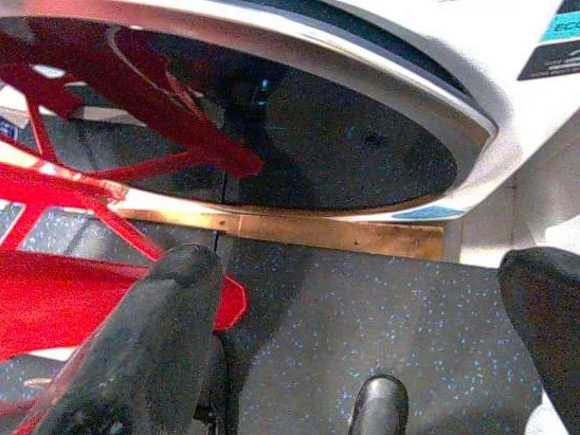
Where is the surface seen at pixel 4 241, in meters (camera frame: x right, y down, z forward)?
(-0.389, 0.033, 0.579)

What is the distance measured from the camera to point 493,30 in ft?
0.61

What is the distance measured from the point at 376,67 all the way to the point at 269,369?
1.720 ft

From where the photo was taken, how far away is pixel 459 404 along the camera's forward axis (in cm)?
55.8

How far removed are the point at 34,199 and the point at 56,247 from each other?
0.518 feet

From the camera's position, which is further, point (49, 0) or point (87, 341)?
point (49, 0)

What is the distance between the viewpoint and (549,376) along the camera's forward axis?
84mm

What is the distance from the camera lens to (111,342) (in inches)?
2.38

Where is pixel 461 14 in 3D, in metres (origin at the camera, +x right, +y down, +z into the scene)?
(0.073, -0.086, 0.179)

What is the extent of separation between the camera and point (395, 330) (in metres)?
0.59

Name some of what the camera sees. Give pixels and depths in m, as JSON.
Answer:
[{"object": "dark speckled floor", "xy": [378, 314], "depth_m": 0.599}]

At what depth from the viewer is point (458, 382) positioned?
0.56 metres

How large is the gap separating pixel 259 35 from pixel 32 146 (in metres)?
0.45

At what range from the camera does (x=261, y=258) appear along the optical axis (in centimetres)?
64.9

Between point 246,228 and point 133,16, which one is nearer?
point 133,16

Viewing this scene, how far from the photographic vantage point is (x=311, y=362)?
606 millimetres

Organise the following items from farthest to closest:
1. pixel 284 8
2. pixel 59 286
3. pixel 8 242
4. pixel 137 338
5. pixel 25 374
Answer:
pixel 25 374, pixel 8 242, pixel 59 286, pixel 284 8, pixel 137 338

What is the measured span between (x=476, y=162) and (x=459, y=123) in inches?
2.88
